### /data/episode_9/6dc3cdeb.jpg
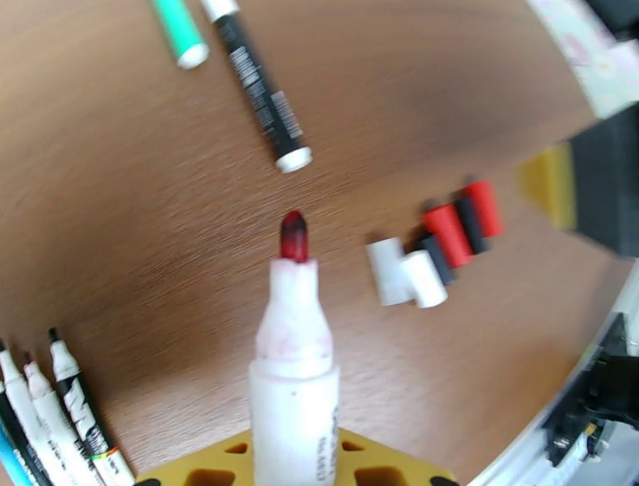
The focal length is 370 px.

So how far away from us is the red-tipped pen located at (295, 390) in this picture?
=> 4.9 cm
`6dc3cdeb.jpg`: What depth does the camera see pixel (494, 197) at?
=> 25.0 cm
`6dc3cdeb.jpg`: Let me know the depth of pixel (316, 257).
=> 19.7 cm
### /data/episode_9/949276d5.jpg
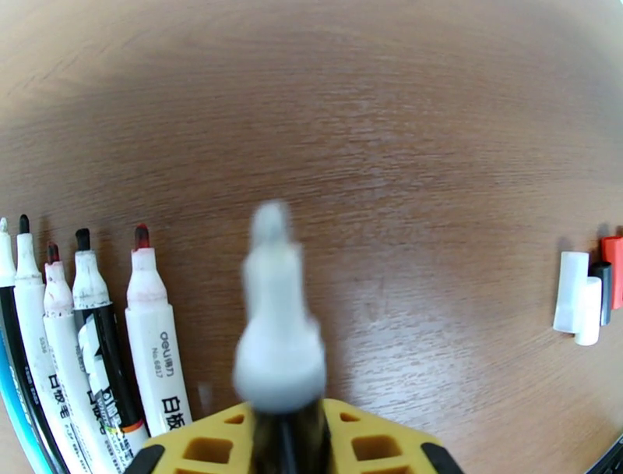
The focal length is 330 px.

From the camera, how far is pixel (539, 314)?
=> 11.0 cm
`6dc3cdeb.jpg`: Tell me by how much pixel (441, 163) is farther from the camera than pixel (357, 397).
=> 4.6 cm
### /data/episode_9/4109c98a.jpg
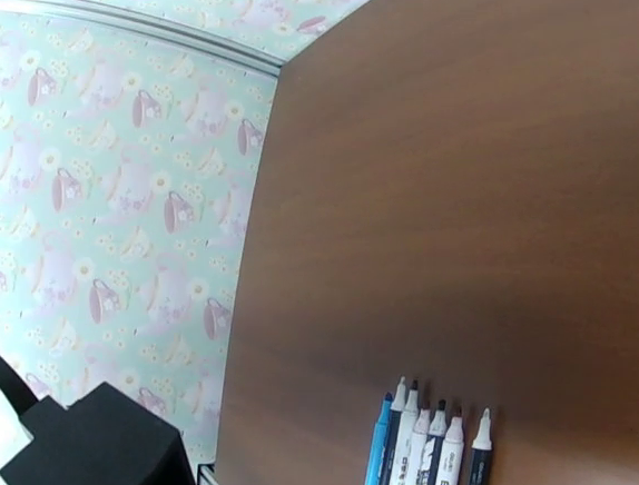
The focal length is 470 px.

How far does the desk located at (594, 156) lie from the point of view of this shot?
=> 26.0 cm
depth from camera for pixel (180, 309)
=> 73.5 cm
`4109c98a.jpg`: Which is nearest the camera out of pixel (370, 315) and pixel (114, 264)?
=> pixel (370, 315)
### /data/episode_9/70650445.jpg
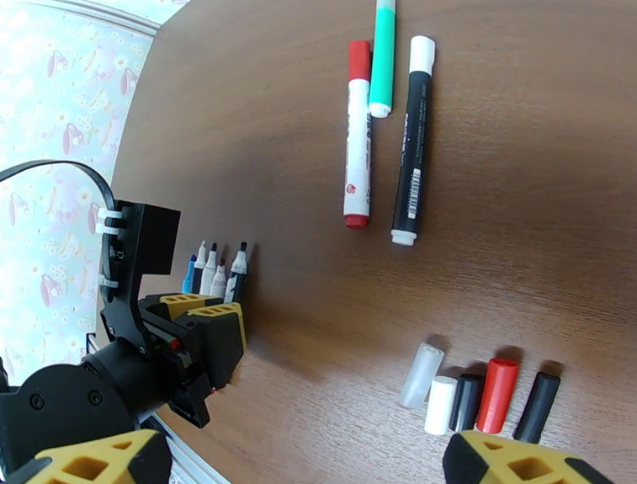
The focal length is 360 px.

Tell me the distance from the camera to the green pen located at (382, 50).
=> 22.3 cm
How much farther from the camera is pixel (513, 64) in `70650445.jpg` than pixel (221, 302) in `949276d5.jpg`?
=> 7.3 cm
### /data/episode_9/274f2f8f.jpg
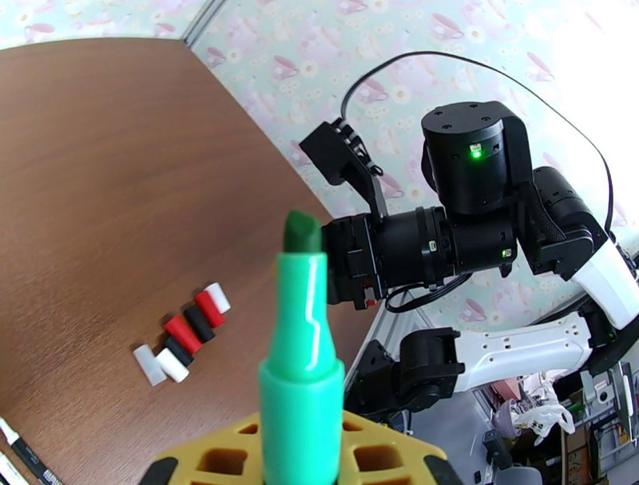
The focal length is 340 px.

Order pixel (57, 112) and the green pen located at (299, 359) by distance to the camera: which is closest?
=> the green pen located at (299, 359)
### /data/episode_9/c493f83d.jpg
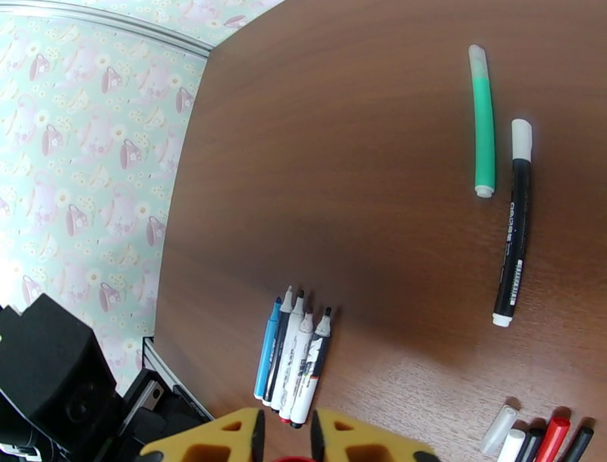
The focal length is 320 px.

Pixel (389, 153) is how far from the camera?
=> 26.4 cm
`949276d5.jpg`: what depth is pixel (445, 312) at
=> 10.6 cm
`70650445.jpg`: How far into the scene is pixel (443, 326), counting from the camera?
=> 19.1 cm
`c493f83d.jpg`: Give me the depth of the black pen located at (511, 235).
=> 17.2 cm
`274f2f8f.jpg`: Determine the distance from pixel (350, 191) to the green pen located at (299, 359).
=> 64.2 cm
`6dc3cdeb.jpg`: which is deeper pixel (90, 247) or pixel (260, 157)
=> pixel (260, 157)
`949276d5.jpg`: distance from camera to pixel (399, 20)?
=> 10.4 cm
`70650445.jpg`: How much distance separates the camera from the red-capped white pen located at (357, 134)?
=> 22.7 cm
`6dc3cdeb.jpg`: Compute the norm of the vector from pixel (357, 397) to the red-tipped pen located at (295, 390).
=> 15.8 cm
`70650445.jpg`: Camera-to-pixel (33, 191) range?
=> 52.5 cm
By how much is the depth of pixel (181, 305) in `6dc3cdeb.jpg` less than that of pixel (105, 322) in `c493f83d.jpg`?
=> 45.0 cm
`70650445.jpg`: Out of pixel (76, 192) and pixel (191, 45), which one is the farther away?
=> pixel (76, 192)
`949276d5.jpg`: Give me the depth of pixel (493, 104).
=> 10.7 cm
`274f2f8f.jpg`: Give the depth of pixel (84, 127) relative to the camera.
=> 33.1 cm
